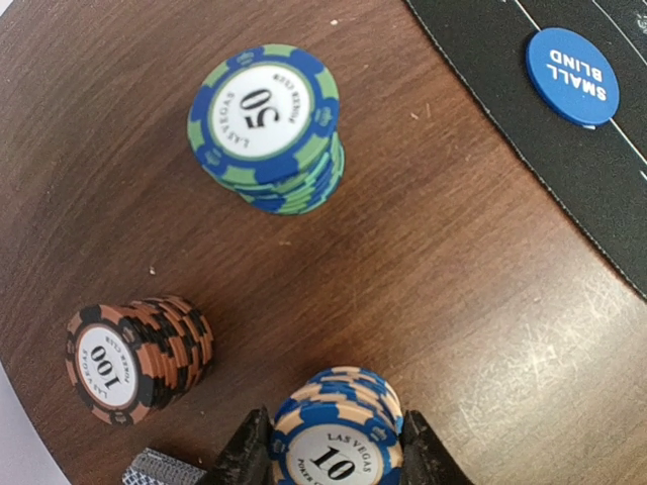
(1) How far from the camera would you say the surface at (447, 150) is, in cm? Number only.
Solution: 11.7
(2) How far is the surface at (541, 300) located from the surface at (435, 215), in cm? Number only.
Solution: 5.3
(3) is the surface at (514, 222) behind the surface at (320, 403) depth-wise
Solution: Yes
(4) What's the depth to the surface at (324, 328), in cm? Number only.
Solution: 12.0
